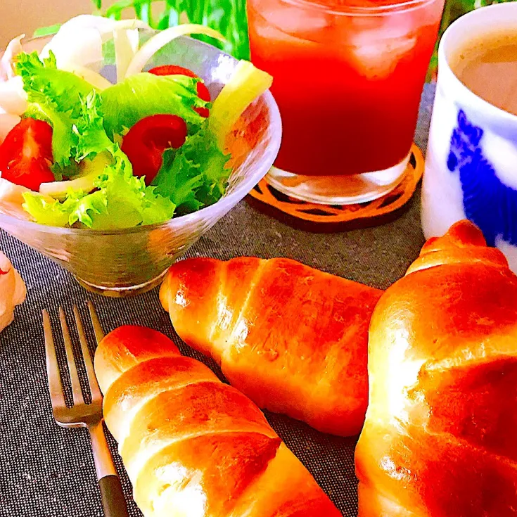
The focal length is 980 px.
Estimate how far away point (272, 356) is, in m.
0.370
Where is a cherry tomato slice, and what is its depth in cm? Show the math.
Position in the image: (152, 143)
Opposite edges: (132, 167), (176, 115)
Size in the image = √((176 − 132)² + (167 − 115)²) = 68 px
Actual size ≈ 2.8 cm
Distance = focal length × actual size ÷ size in the image = 980 × 2.8 ÷ 68 = 40.4 cm
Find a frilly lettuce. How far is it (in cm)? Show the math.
Position in the image: (105, 201)
Opposite edges: (26, 209), (169, 200)
Size in the image = √((169 − 26)² + (209 − 200)²) = 143 px
Actual size ≈ 5.5 cm
Distance = focal length × actual size ÷ size in the image = 980 × 5.5 ÷ 143 = 37.7 cm
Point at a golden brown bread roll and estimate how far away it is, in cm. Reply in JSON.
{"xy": [444, 428], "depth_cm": 32.9}
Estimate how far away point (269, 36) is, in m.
0.432
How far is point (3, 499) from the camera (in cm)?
35.9
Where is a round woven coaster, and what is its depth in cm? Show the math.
Position in the image: (341, 212)
Opposite edges: (254, 202), (414, 191)
Size in the image = √((414 − 254)² + (202 − 191)²) = 160 px
Actual size ≈ 7.8 cm
Distance = focal length × actual size ÷ size in the image = 980 × 7.8 ÷ 160 = 47.8 cm
